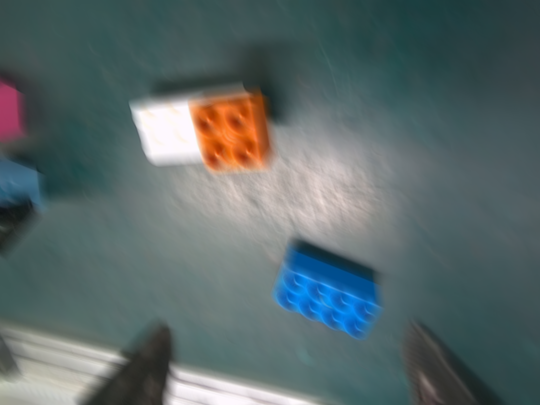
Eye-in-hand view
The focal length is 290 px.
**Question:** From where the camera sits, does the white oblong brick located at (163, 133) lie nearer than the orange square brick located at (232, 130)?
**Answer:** No.

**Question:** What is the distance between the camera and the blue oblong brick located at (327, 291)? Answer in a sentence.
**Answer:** In this image, the depth of the blue oblong brick located at (327, 291) is roughly 19.6cm.

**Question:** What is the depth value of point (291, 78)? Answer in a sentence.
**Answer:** Seen from the camera, point (291, 78) lies at a depth of 15.9cm.

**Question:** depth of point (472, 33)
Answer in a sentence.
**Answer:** As far as I can tell, point (472, 33) is 13.0cm from the camera.

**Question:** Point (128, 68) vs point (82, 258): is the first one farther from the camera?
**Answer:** No.

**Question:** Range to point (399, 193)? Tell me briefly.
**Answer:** Point (399, 193) appears at a camera distance of 17.4cm.

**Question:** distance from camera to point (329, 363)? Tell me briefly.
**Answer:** The distance between the lens and point (329, 363) is 25.5cm.

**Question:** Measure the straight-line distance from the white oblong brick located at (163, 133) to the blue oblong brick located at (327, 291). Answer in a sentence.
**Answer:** The distance of the white oblong brick located at (163, 133) from the blue oblong brick located at (327, 291) is about 13.9cm.

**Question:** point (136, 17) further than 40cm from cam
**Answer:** No.

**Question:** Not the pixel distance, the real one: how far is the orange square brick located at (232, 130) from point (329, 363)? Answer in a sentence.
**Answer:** The direct distance between the orange square brick located at (232, 130) and point (329, 363) works out to 21.0cm.

